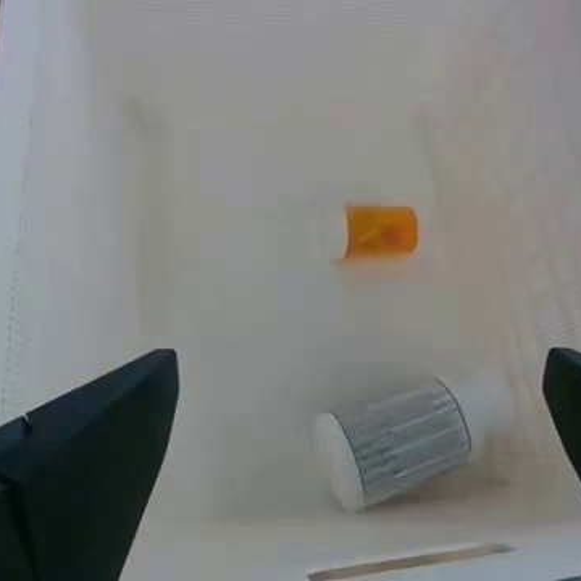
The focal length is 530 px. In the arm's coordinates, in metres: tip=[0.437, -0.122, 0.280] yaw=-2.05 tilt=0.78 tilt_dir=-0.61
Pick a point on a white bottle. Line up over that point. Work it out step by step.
White bottle: at (397, 436)
Spot straight below the gripper: (293, 477)
Offset right in the picture: about 0.058 m
Offset up in the picture: about 0.020 m
Picture right, in the arm's axes = (cos(yaw), sin(yaw)) = (cos(-2.05), sin(-2.05)) = (-0.461, -0.887)
Picture up, in the arm's axes = (-sin(yaw), cos(yaw)) = (0.887, -0.461)
Move = offset right * picture right + offset up * picture up = 0.058 * (-0.461, -0.887) + 0.020 * (0.887, -0.461) = (-0.009, -0.061) m
Target = tip + move = (0.437, -0.122) + (-0.009, -0.061) = (0.428, -0.183) m
Distance to move = sqrt((-0.009)^2 + (-0.061)^2) = 0.062 m
Lined up before moving (within 0.02 m)? 0.062 >= 0.02, so no
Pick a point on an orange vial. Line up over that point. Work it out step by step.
Orange vial: at (376, 229)
Spot straight below the gripper: (293, 477)
Offset right in the picture: about 0.057 m
Offset up in the picture: about 0.181 m
Picture right, in the arm's axes = (cos(yaw), sin(yaw)) = (cos(-2.05), sin(-2.05)) = (-0.461, -0.887)
Picture up, in the arm's axes = (-sin(yaw), cos(yaw)) = (0.887, -0.461)
Move = offset right * picture right + offset up * picture up = 0.057 * (-0.461, -0.887) + 0.181 * (0.887, -0.461) = (0.134, -0.134) m
Target = tip + move = (0.437, -0.122) + (0.134, -0.134) = (0.571, -0.256) m
Distance to move = sqrt(0.134^2 + (-0.134)^2) = 0.190 m
Lined up before moving (within 0.02 m)? 0.190 >= 0.02, so no
